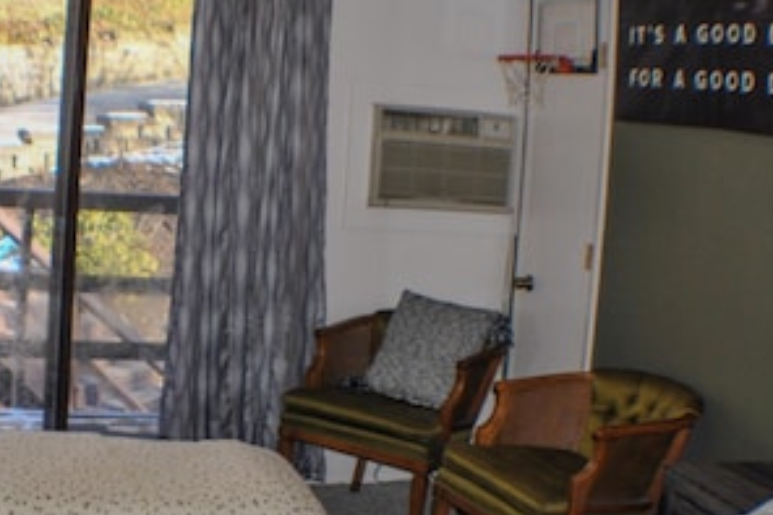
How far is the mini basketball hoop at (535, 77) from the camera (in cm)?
585.2
